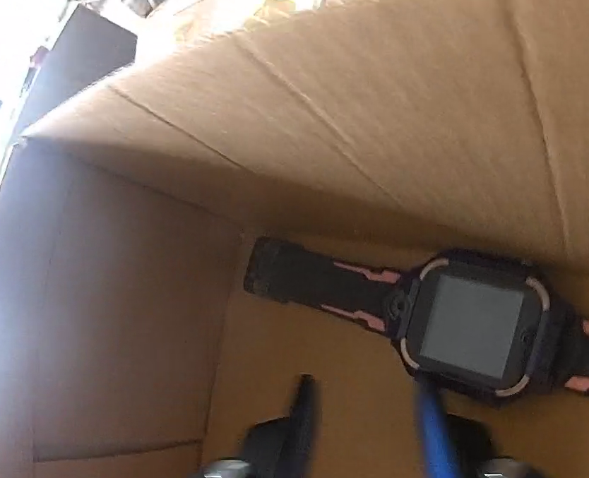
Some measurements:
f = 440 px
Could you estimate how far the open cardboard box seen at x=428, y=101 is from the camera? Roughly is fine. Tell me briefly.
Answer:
Close to 61 millimetres.
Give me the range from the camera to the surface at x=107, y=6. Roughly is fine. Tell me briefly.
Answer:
Estimated at 1503 millimetres.
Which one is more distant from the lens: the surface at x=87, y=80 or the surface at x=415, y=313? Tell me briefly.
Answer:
The surface at x=87, y=80, I'd say.
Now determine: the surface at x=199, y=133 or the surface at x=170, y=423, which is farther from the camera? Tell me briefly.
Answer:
The farther one is the surface at x=170, y=423.
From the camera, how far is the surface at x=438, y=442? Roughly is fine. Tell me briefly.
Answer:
About 86 millimetres from the camera.
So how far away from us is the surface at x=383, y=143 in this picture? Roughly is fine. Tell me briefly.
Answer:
Depth: 80 millimetres.
